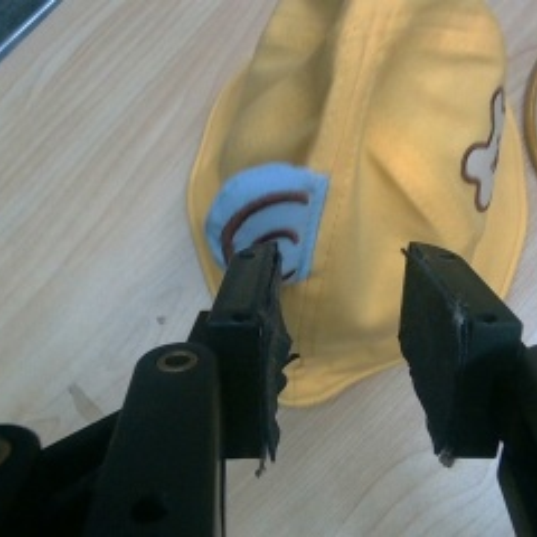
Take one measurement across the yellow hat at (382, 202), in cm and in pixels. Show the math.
True size ~ 18.6 cm
Endpoints: (189, 202), (524, 202)
Size in pixels = 524 - 189 = 335 px
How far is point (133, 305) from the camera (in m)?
0.279
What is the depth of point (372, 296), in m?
0.186
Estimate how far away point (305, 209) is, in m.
0.160
